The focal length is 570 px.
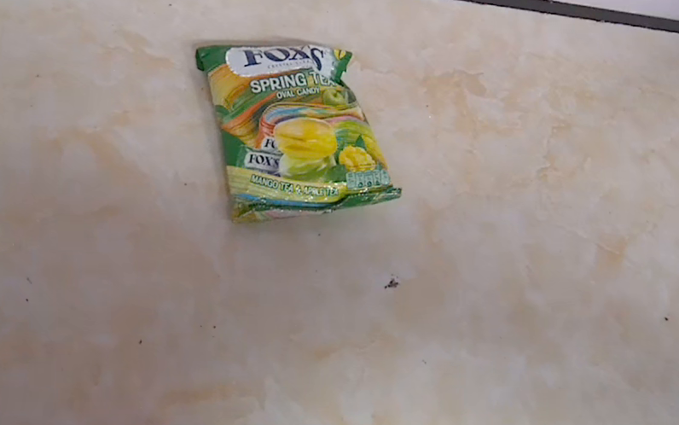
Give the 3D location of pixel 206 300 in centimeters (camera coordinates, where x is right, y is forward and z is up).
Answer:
(-9.5, 39.0, -5.7)

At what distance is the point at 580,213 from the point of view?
1.962 ft

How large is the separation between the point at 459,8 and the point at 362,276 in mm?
325

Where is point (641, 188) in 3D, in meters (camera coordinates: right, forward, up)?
(0.296, 0.653, 0.023)

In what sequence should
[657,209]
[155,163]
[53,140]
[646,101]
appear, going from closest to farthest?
[53,140] < [155,163] < [657,209] < [646,101]

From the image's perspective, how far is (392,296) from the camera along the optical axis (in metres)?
0.46

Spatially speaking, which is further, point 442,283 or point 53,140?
point 442,283

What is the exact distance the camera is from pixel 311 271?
43.8 centimetres

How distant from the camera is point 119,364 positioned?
1.134ft

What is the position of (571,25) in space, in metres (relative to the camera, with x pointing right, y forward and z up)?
(0.254, 0.719, 0.199)

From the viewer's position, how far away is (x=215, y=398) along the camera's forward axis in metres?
0.37

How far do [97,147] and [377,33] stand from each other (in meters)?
0.30

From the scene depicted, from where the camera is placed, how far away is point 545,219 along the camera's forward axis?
573mm

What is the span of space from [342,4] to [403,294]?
27.1 cm

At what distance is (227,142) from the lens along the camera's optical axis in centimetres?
42.9

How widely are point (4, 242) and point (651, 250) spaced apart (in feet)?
1.92

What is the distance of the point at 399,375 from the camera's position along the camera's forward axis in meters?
0.44

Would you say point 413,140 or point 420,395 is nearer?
point 420,395

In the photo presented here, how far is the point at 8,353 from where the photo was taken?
1.037ft

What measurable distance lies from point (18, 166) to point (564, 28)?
60.5 cm

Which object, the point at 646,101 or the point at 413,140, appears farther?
the point at 646,101

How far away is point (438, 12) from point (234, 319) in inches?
15.37

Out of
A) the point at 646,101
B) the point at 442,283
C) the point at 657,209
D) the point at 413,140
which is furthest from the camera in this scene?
the point at 646,101
